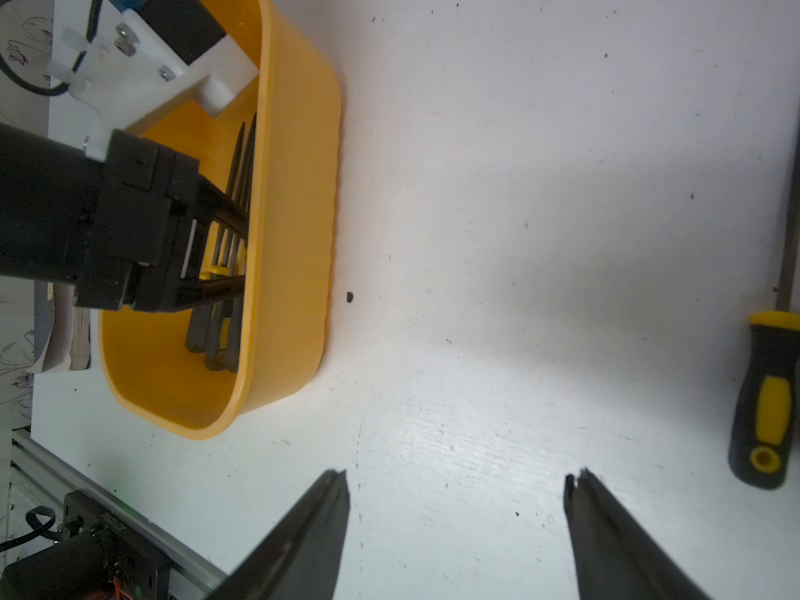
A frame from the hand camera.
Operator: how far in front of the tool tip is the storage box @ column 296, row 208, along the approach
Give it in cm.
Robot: 12.5 centimetres
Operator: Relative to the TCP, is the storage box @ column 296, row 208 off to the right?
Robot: no
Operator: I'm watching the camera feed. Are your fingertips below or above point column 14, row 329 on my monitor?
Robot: below
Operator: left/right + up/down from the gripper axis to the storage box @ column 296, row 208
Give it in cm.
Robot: left: 8.6 centimetres / up: 4.6 centimetres
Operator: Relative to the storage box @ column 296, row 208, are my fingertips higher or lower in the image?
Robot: lower
